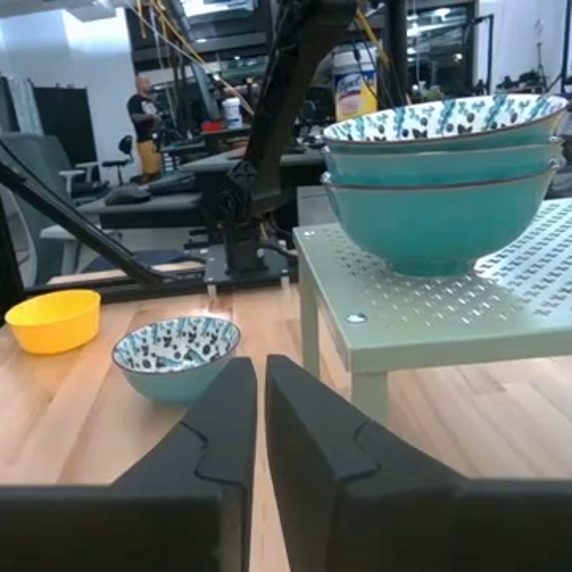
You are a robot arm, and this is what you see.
[request] Would a 6 inches slot accommodate the yellow bowl at 62,331 widthwise? Yes or no?
[reply] Yes
[request] How far from the camera would you say the yellow bowl at 62,331 is? Roughly is fine.
[reply] 24 inches
[request] Depth-wise, which is further back, the blue-patterned mini bowl at 412,169 or the patterned bowl at 172,356?
[reply] The patterned bowl
